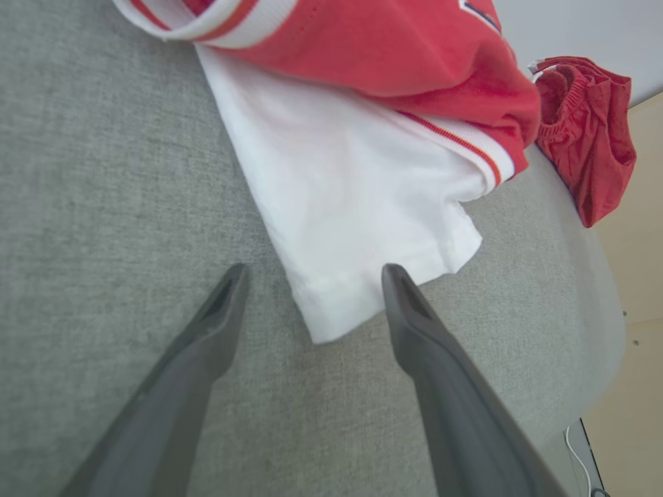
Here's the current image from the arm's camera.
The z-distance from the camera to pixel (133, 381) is 7 cm.
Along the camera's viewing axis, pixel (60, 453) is 6 cm out.
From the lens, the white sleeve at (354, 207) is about 13 cm away.
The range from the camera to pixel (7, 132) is 6 cm.
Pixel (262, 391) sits 9 cm from the camera.
